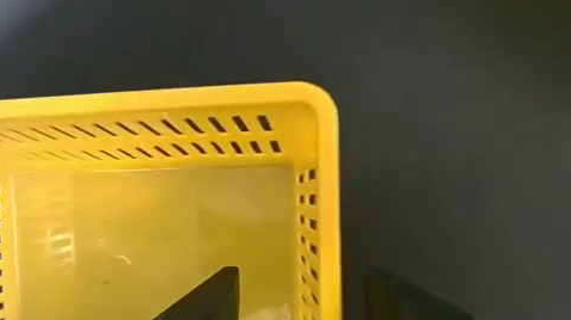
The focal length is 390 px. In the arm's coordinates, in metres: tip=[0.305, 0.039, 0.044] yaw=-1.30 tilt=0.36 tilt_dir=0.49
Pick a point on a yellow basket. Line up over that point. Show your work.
Yellow basket: at (109, 237)
Spot straight below the gripper: (303, 266)
Error right in the image ≈ -0.086 m
Error up in the image ≈ 0.009 m
Image right, in the arm's axes = (cos(yaw), sin(yaw)) = (cos(-1.30), sin(-1.30)) = (0.267, -0.964)
Image up, in the arm's axes = (-sin(yaw), cos(yaw)) = (0.964, 0.267)
Move = error right * image right + error up * image up = -0.086 * (0.267, -0.964) + 0.009 * (0.964, 0.267) = (-0.014, 0.085) m
New position = tip + move = (0.305, 0.039) + (-0.014, 0.085) = (0.291, 0.124) m
Distance to move = sqrt((-0.014)^2 + 0.085^2) = 0.086 m
Lined up before the move (within 0.02 m)? 0.086 >= 0.02, so no
